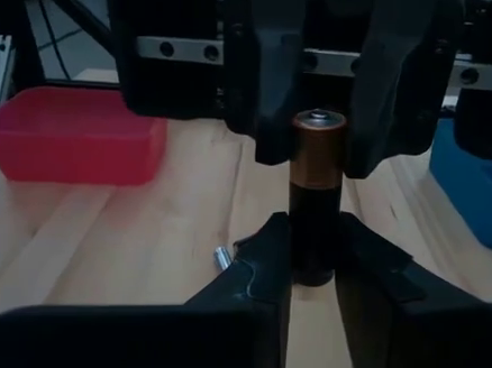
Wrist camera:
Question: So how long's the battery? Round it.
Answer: about 5 cm

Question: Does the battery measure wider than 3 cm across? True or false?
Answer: false

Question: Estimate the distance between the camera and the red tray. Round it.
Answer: about 38 cm

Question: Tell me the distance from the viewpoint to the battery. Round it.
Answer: about 8 cm

